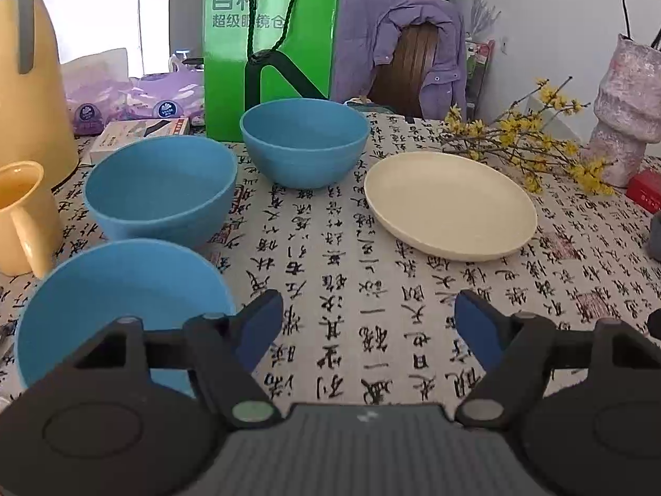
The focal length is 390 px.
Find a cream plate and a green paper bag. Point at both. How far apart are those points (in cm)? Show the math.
Cream plate: pixel (450, 205), depth ~ 43.8 cm
Green paper bag: pixel (274, 29), depth ~ 42.8 cm
Difference in the image plane ~ 29.3 cm
Depth difference = 43.8 - 42.8 = 1.0 cm
Total distance = sqrt(difference in the image plane**2 + depth difference**2) = sqrt(29.3**2 + 1.0**2) = 29.3 cm
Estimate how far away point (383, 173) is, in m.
0.441
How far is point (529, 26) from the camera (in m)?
1.491
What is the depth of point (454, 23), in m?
1.016
